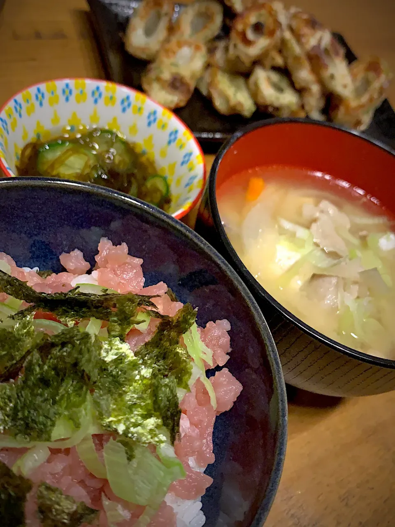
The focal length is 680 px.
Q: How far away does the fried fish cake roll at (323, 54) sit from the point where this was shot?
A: 40.3cm from the camera.
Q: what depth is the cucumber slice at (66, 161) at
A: Close to 32.7cm.
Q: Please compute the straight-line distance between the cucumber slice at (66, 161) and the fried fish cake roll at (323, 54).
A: The distance is about 17.5cm.
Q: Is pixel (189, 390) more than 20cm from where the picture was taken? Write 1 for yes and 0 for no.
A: 1
